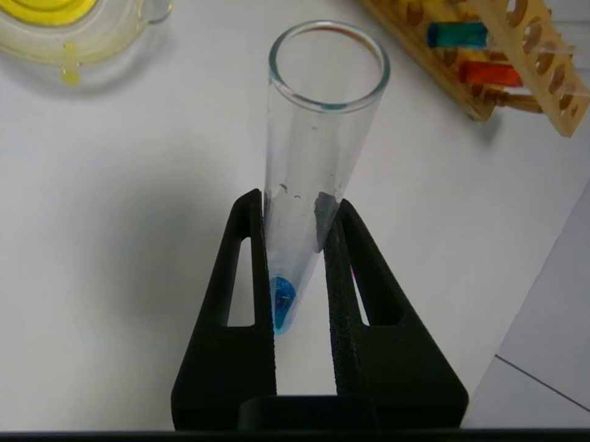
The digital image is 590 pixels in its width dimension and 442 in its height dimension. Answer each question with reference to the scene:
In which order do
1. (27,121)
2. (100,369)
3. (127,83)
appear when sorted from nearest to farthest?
(27,121) → (127,83) → (100,369)

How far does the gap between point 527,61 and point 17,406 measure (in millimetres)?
390

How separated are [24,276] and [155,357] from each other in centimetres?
10.8

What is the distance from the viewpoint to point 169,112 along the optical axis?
0.742 feet

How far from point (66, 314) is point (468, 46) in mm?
331

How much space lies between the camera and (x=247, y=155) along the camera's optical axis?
0.268 m

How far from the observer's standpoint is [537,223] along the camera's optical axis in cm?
61.4

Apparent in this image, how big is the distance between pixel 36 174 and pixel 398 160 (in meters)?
0.287

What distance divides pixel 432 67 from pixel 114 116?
0.837 ft

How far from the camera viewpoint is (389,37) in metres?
0.309

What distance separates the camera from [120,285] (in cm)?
24.1

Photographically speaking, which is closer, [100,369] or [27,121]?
[27,121]

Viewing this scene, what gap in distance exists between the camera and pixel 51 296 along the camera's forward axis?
217mm

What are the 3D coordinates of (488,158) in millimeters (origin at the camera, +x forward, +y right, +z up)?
(461, 214, 70)

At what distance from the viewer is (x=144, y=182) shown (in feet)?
0.754

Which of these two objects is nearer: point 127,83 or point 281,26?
point 127,83

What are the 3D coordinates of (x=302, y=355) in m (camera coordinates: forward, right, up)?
(0.378, 0.006, -0.127)

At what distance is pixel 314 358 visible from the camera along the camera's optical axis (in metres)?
0.390

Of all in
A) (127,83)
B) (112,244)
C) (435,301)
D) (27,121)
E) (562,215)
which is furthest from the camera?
(562,215)

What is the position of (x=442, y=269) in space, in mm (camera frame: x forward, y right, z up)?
(485, 173, -57)

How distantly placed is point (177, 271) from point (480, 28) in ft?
0.885

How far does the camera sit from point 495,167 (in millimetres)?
479

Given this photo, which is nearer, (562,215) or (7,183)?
(7,183)
